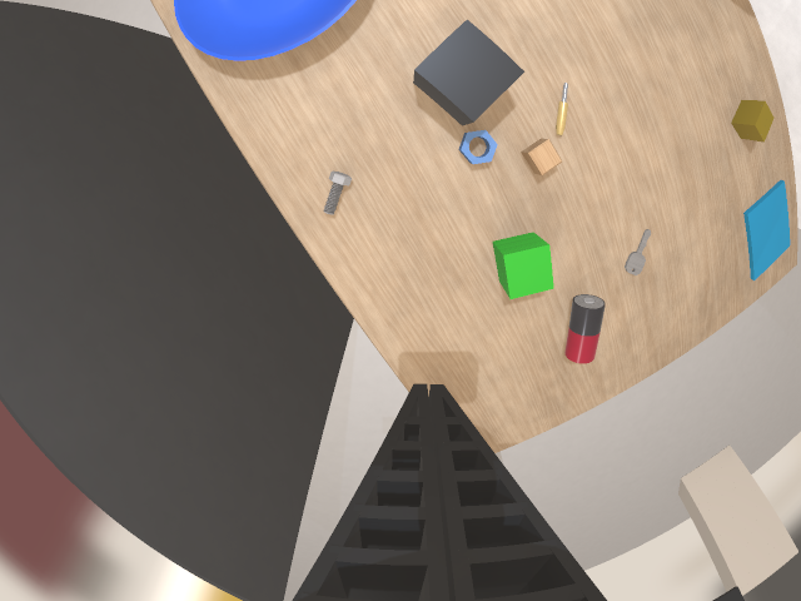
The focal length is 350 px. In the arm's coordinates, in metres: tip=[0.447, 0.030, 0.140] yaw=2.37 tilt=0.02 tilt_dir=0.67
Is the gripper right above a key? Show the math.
Key: at (637, 256)
Where the gripper would land: (415, 236)
Gap right in the picture ≈ 0.222 m
Gap up in the picture ≈ 0.000 m
Picture right, in the arm's axes = (cos(yaw), sin(yaw)) = (cos(2.37), sin(2.37)) = (-0.717, 0.697)
Picture up, in the arm's axes = (-sin(yaw), cos(yaw)) = (-0.697, -0.717)
Move = gap right × picture right + gap up × picture up = 0.222 × (-0.717, 0.697) + 0.000 × (-0.697, -0.717) = (-0.159, 0.155) m
Goal = tip + move = (0.447, 0.030) + (-0.159, 0.155) = (0.288, 0.185) m
Length of the move = √((-0.159)² + 0.155²) = 0.222 m
Lined up (within 0.02 m)? 0.222 ≥ 0.02, so no
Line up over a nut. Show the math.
Nut: at (488, 147)
Where the gripper would land: (415, 236)
Gap right in the picture ≈ 0.053 m
Gap up in the picture ≈ 0.080 m
Picture right, in the arm's axes = (cos(yaw), sin(yaw)) = (cos(2.37), sin(2.37)) = (-0.717, 0.697)
Picture up, in the arm's axes = (-sin(yaw), cos(yaw)) = (-0.697, -0.717)
Move = gap right × picture right + gap up × picture up = 0.053 × (-0.717, 0.697) + 0.080 × (-0.697, -0.717) = (-0.094, -0.020) m
Goal = tip + move = (0.447, 0.030) + (-0.094, -0.020) = (0.353, 0.010) m
Length of the move = √((-0.094)² + (-0.020)²) = 0.096 m
Lined up already (within 0.02 m)? 0.096 ≥ 0.02, so no
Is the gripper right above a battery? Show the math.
Battery: at (585, 328)
Where the gripper would land: (415, 236)
Gap right in the picture ≈ 0.162 m
Gap up in the picture ≈ -0.067 m
Picture right, in the arm's axes = (cos(yaw), sin(yaw)) = (cos(2.37), sin(2.37)) = (-0.717, 0.697)
Picture up, in the arm's axes = (-sin(yaw), cos(yaw)) = (-0.697, -0.717)
Move = gap right × picture right + gap up × picture up = 0.162 × (-0.717, 0.697) + (-0.067) × (-0.697, -0.717) = (-0.069, 0.161) m
Goal = tip + move = (0.447, 0.030) + (-0.069, 0.161) = (0.378, 0.191) m
Length of the move = √((-0.069)² + 0.161²) = 0.175 m
Lined up (within 0.02 m)? 0.175 ≥ 0.02, so no
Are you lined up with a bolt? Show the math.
Bolt: at (336, 190)
Where the gripper would land: (415, 236)
Gap right in the picture ≈ -0.066 m
Gap up in the picture ≈ 0.039 m
Picture right, in the arm's axes = (cos(yaw), sin(yaw)) = (cos(2.37), sin(2.37)) = (-0.717, 0.697)
Picture up, in the arm's axes = (-sin(yaw), cos(yaw)) = (-0.697, -0.717)
Move = gap right × picture right + gap up × picture up = -0.066 × (-0.717, 0.697) + 0.039 × (-0.697, -0.717) = (0.020, -0.074) m
Goal = tip + move = (0.447, 0.030) + (0.020, -0.074) = (0.467, -0.044) m
Length of the move = √(0.020² + (-0.074)²) = 0.077 m
Lined up (within 0.02 m)? 0.077 ≥ 0.02, so no
